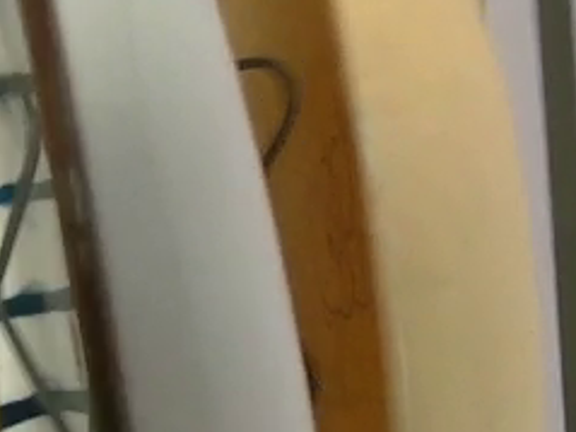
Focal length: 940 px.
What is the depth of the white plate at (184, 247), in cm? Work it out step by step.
Actual size ≈ 1.2 cm
Edges: (84, 229), (264, 194)
Size in pixels = √((264 − 84)² + (229 − 194)²) = 183 px
Depth = focal length × actual size / size in pixels = 940 × 1.2 / 183 = 6.2 cm
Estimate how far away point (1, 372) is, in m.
0.24
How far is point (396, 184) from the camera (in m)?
0.10
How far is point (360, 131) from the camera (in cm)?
9.3
